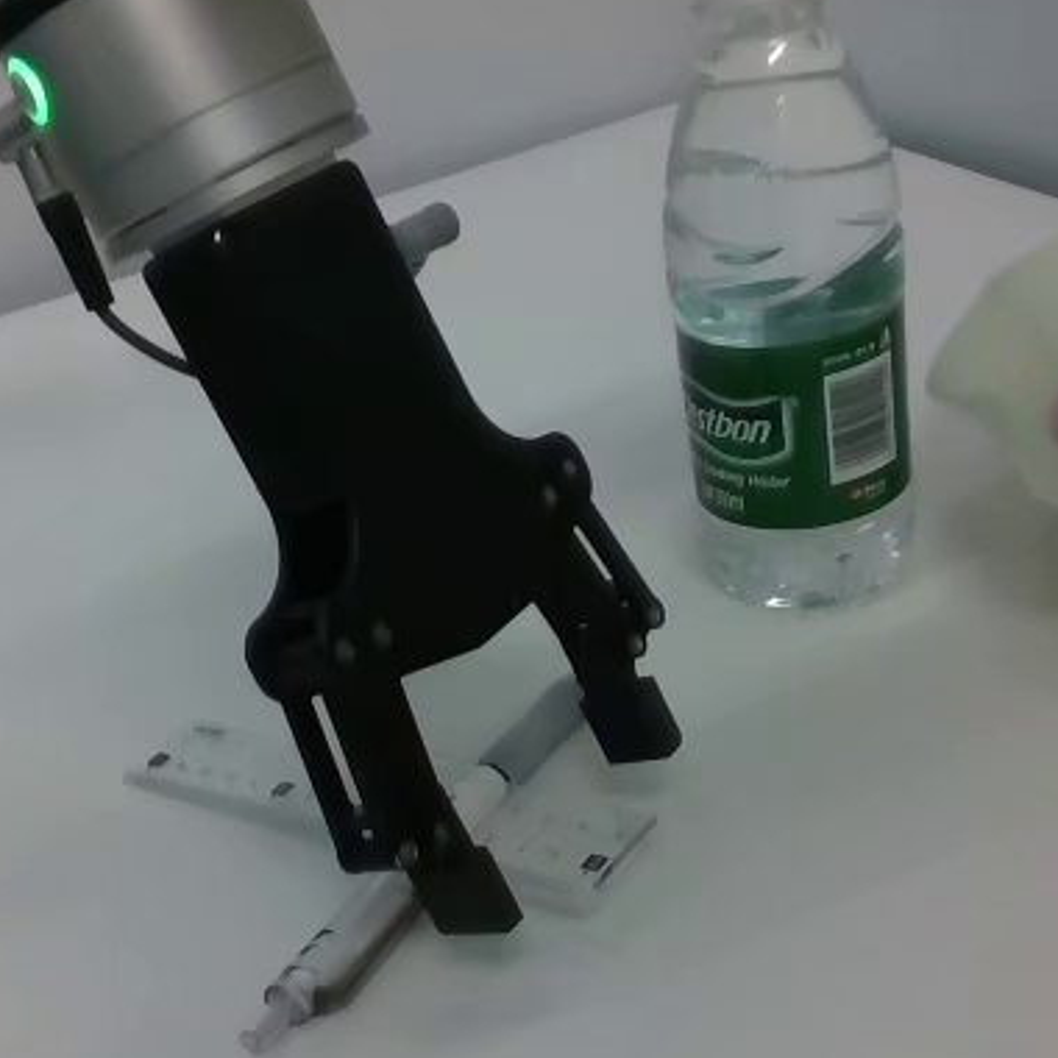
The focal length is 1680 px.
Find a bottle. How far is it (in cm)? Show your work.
Pixel: (783, 238)
Endpoints: (673, 288), (904, 280)
Apparent span = √((904 − 673)² + (288 − 280)²) = 231 px
True span ≈ 5.7 cm
Distance from the camera = focal length × true span / apparent span = 1680 × 5.7 / 231 = 41.5 cm
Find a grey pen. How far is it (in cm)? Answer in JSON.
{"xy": [318, 984], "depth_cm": 36.7}
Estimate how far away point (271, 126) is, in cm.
30.5
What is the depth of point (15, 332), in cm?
79.9
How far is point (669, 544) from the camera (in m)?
0.514
